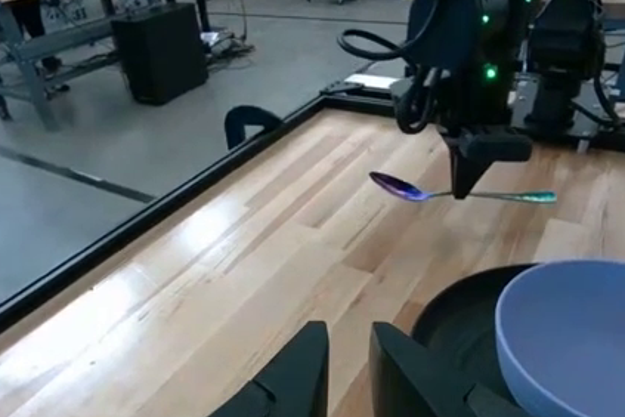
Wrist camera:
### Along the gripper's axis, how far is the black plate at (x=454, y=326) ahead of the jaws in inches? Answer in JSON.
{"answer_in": 10.1}

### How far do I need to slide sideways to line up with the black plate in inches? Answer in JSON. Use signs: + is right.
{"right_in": 4.2}

